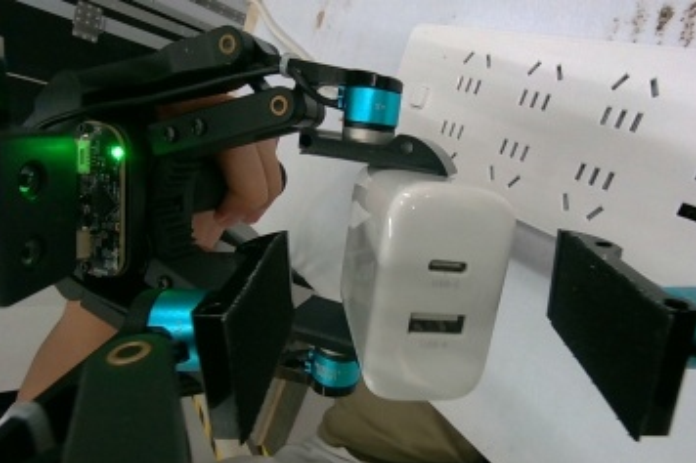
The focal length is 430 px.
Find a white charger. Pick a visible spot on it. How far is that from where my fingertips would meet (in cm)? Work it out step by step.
Where the fingertips would meet: at (410, 266), depth ≈ 11.2 cm
White charger: at (431, 227), depth ≈ 8.2 cm
Ahead = object depth - fingertip depth = 8.2 - 11.2 = -3.0 cm
Right of the fingertips ≈ 0.2 cm
Down from the fingertips ≈ -1.0 cm
Total distance = √(ahead² + right² + down²) = √((-3.0)² + 0.2² + (-1.0)²) = 3.2 cm
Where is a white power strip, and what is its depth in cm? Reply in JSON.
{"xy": [626, 137], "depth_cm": 17.1}
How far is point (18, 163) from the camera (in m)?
0.103
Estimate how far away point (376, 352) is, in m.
0.088
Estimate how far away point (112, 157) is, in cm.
12.7
